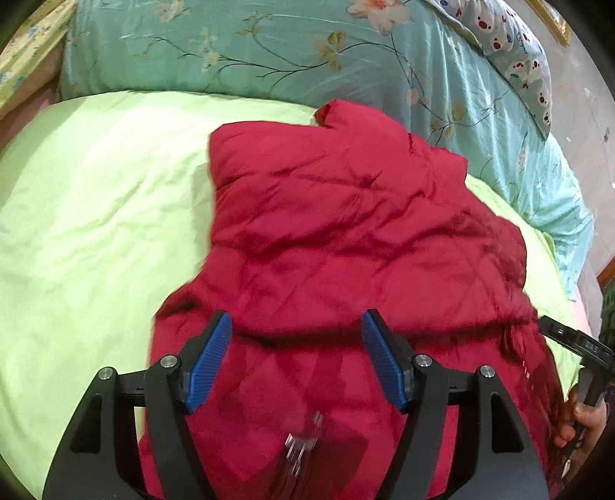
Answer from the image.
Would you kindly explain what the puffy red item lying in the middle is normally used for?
It is a padded jacket, normally worn to keep a person warm.
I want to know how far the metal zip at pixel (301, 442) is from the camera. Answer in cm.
Roughly 9.8 centimeters
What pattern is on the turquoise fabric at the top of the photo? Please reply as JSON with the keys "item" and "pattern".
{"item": "turquoise fabric", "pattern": "floral"}
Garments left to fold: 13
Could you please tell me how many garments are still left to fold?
There are 13 garments left to fold.
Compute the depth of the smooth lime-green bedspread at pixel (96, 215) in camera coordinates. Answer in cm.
Roughly 16.3 centimeters
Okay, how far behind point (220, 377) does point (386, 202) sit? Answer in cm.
Roughly 3.6 centimeters
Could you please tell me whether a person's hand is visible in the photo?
Yes, at the right edge.
